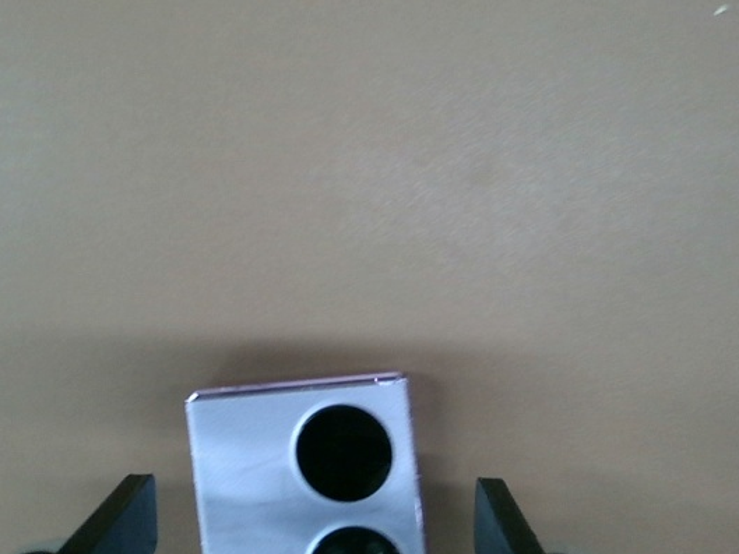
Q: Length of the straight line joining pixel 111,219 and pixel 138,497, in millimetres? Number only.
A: 104
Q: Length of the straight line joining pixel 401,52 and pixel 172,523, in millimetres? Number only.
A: 190
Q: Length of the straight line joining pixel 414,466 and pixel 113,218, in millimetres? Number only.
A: 138
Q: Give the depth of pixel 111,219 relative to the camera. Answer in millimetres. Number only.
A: 195
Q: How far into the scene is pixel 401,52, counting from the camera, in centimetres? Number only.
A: 19.1
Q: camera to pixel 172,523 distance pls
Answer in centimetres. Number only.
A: 19.5
